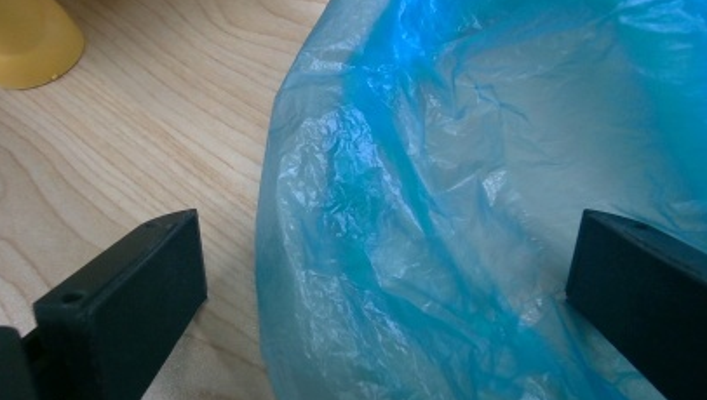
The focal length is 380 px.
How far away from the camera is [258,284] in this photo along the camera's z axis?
0.099 m

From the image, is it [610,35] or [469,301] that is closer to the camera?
[469,301]

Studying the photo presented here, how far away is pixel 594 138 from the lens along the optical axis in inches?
4.66

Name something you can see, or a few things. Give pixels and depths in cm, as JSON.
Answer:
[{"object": "bin", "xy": [23, 33], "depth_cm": 11.8}]

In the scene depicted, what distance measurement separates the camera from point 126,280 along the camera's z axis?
61mm

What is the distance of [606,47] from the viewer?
12.7cm

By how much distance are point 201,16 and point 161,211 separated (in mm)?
82

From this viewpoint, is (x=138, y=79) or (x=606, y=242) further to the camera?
(x=138, y=79)

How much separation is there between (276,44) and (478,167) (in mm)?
84

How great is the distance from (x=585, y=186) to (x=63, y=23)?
7.00 inches

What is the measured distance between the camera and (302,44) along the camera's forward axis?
13.6 centimetres

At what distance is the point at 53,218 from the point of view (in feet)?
0.354

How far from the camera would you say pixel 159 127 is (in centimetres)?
12.2

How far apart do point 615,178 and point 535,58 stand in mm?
50

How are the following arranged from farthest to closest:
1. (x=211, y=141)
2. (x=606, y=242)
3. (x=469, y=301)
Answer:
(x=211, y=141) > (x=469, y=301) > (x=606, y=242)

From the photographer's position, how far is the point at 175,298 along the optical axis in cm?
7.5

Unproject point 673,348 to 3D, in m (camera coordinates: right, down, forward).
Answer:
(0.051, 0.024, 0.061)

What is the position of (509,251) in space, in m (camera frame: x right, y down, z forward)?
(0.042, 0.014, 0.103)
